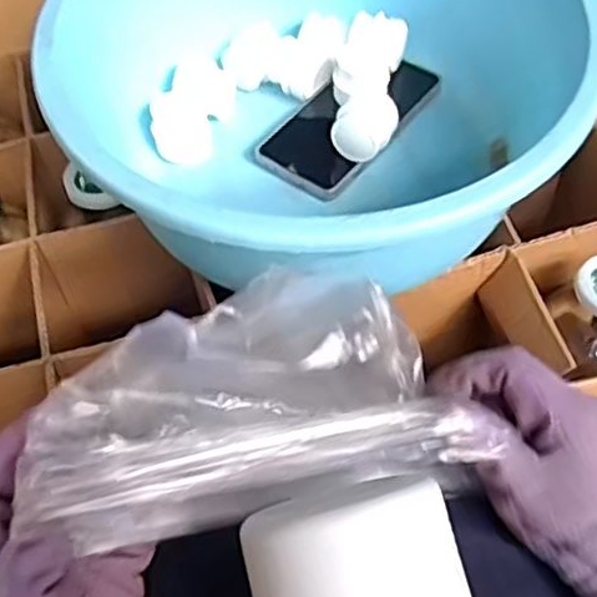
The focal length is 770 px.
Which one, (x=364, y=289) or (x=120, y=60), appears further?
(x=120, y=60)

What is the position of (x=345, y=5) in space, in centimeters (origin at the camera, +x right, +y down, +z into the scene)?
(4.0, -23.9, 67.0)

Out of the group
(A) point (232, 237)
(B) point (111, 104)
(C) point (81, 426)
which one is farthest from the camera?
(B) point (111, 104)

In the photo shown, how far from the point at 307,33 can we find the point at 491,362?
406 millimetres

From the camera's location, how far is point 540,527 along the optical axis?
34.8 centimetres

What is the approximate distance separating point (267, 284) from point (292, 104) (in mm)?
308

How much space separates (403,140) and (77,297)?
291mm

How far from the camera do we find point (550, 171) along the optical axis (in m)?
0.443

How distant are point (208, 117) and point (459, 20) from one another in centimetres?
21.1

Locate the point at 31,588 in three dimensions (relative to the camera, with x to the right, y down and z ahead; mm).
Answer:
(-102, 111, 285)

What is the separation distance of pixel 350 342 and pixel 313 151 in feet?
1.159

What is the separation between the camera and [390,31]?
25.93 inches

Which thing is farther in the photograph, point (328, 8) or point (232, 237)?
point (328, 8)

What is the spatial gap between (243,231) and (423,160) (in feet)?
0.808

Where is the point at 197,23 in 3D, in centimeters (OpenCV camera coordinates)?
(-8.1, -21.9, 65.3)

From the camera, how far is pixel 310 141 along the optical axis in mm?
670

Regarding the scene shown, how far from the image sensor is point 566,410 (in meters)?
0.350

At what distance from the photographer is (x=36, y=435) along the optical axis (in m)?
0.319

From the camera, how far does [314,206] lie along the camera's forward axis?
1.953 ft

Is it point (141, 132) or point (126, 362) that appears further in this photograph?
point (141, 132)

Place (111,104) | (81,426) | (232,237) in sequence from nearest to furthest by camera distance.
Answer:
(81,426) < (232,237) < (111,104)

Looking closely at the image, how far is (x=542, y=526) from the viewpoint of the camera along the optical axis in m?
0.347

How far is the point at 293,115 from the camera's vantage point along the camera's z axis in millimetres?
649
